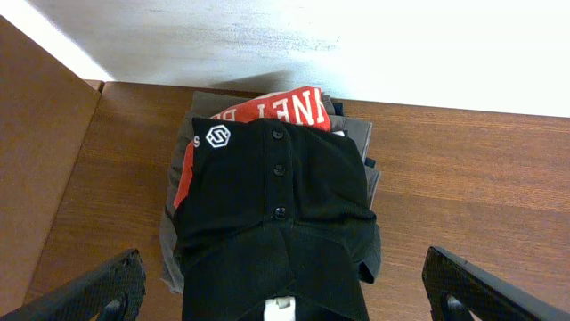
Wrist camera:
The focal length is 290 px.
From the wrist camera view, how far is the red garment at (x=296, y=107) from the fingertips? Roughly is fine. 27 cm
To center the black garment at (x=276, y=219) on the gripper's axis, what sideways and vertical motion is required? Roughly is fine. left: 1 cm / down: 9 cm
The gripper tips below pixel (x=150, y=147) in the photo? yes
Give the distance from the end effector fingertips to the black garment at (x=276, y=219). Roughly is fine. 17 cm
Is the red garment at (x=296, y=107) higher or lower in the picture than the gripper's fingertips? higher
